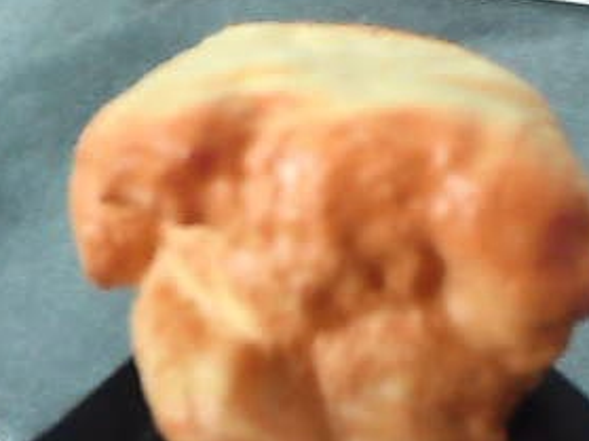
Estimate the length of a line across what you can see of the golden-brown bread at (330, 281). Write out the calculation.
True size ≈ 4.4 cm
Endpoints: (76, 148), (533, 387)
Apparent size = √((533 - 76)² + (387 - 148)²) = 516 px
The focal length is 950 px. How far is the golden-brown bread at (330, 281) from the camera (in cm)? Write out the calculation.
Depth = focal length · true size / apparent size = 950 · 4.4 / 516 = 8.1 cm
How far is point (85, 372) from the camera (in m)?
0.47
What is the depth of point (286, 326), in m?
0.07
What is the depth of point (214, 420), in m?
0.08
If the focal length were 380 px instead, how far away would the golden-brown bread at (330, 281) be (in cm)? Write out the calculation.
Depth = focal length · true size / apparent size = 380 · 4.4 / 516 = 3.2 cm
